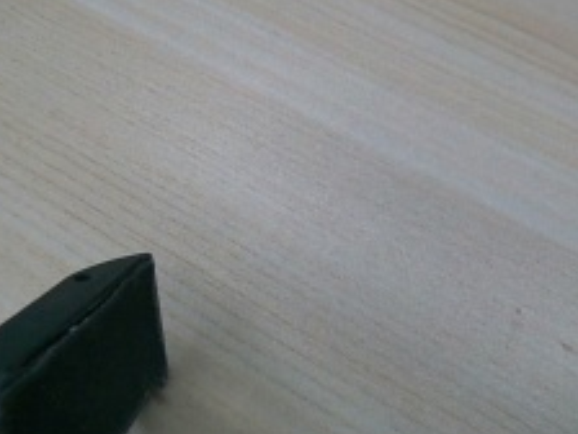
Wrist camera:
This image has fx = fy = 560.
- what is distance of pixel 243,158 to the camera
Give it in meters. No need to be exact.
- Roughly 0.15 m.
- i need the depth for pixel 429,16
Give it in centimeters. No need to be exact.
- Roughly 16 cm.
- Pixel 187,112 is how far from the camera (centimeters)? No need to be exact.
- Roughly 16 cm.
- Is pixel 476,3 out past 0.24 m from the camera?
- No.
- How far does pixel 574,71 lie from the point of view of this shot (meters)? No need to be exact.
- Roughly 0.14 m.
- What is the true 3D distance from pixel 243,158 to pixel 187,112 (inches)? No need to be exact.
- Roughly 1 in.
